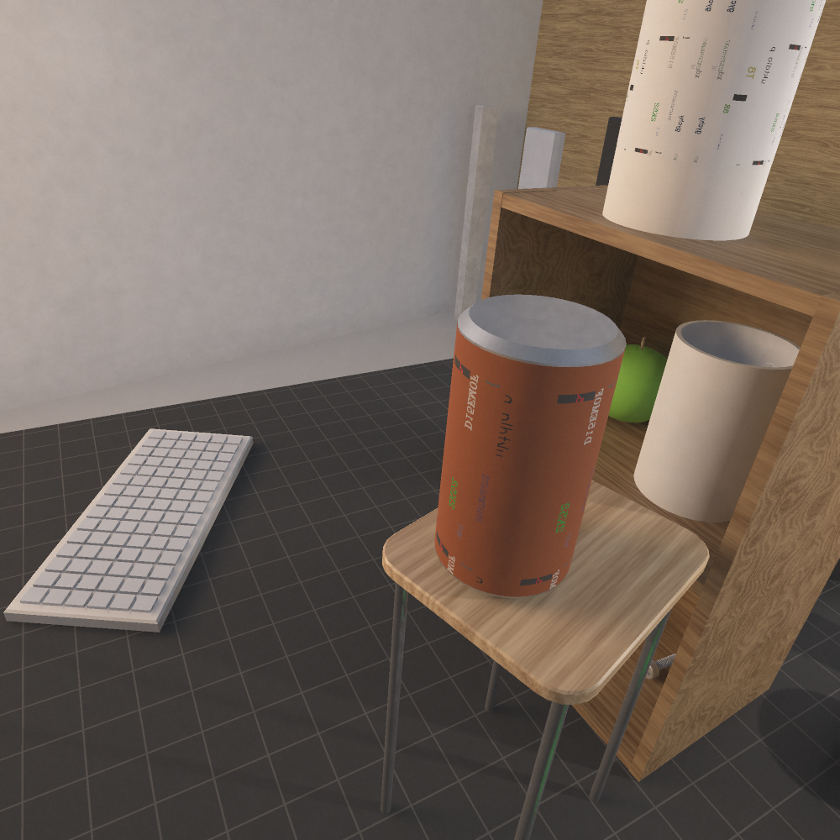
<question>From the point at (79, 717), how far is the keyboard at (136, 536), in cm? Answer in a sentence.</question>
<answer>The estimated distance from the keyboard at (136, 536) to the point at (79, 717) is 18.3 centimeters.</answer>
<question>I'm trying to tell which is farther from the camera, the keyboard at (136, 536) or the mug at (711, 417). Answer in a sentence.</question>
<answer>Of the keyboard at (136, 536) and the mug at (711, 417), the camera is farther from the keyboard.</answer>
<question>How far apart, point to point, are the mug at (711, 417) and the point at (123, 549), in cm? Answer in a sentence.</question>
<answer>Between the mug at (711, 417) and the point at (123, 549), the distance is 52.0 centimeters.</answer>
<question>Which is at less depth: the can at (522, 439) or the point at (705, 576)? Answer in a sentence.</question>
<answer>Of the can at (522, 439) and the point at (705, 576), the lower depth value goes to the can at (522, 439).</answer>
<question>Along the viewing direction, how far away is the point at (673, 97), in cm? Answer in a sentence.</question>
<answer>From where the picture was taken, the point at (673, 97) is about 33.0 centimeters away.</answer>
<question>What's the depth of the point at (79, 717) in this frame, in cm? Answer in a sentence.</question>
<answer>The distance between the lens and the point at (79, 717) is 46.2 centimeters.</answer>
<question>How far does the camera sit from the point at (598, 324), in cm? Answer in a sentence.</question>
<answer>From where the picture was taken, the point at (598, 324) is about 24.4 centimeters away.</answer>
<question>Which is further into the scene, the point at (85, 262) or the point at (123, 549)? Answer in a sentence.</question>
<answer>Checking the point at (85, 262) against the point at (123, 549), the farther from the camera turns out to be the point at (85, 262).</answer>
